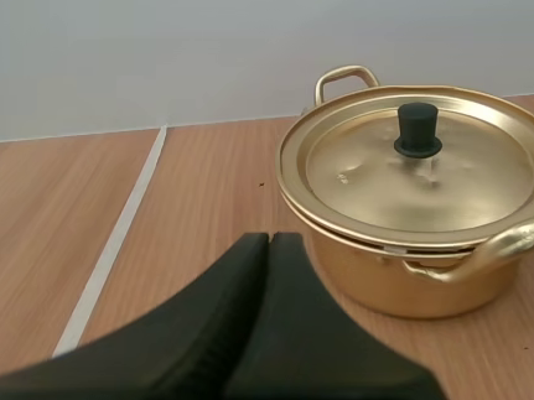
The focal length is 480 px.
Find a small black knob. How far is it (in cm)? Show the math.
Position in the image: (416, 130)
Opposite edges: (418, 102), (418, 159)
Span in pixels = 159 - 102 = 57 px
Real span ≈ 3.4 cm
Distance = focal length × real span / span in pixels = 480 × 3.4 / 57 = 28.6 cm
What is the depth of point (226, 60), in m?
0.467
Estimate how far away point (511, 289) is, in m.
0.285
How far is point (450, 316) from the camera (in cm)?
26.8
